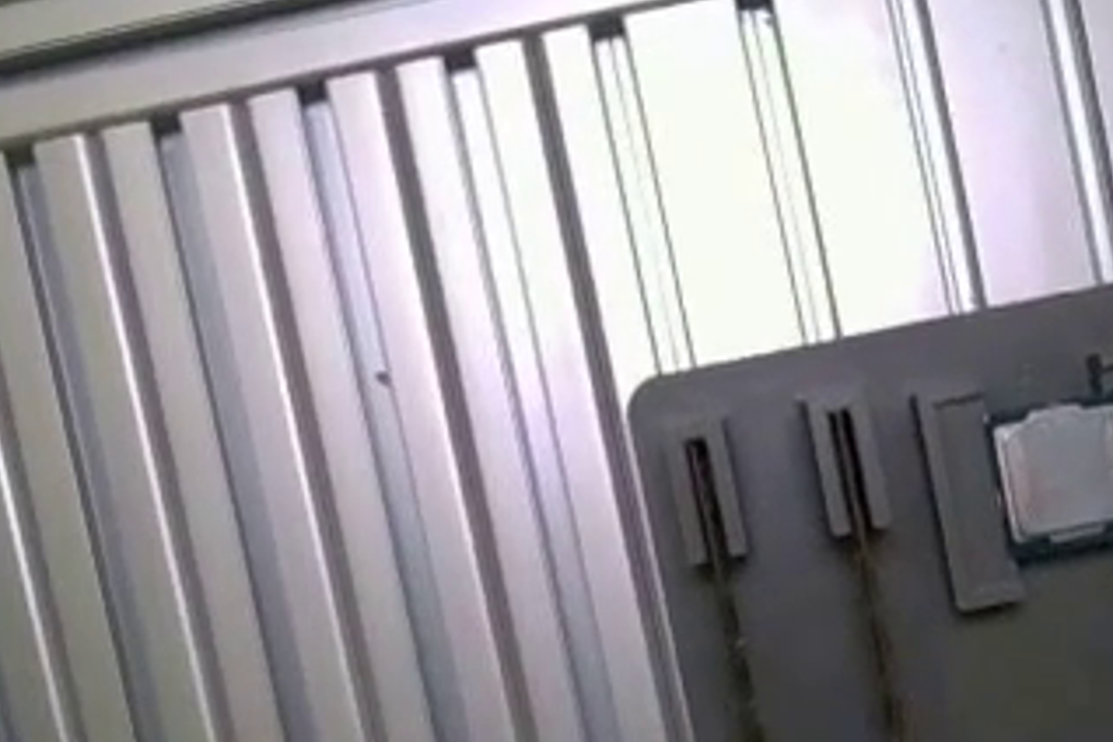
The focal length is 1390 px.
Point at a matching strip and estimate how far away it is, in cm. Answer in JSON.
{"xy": [754, 722], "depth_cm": 36.0}
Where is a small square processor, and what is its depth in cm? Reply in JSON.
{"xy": [1065, 470], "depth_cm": 34.7}
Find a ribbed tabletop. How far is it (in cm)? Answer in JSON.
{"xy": [309, 596], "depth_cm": 36.8}
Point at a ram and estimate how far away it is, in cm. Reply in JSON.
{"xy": [887, 684], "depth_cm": 35.9}
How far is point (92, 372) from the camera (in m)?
0.37
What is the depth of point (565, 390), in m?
0.36
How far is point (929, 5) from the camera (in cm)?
36.0
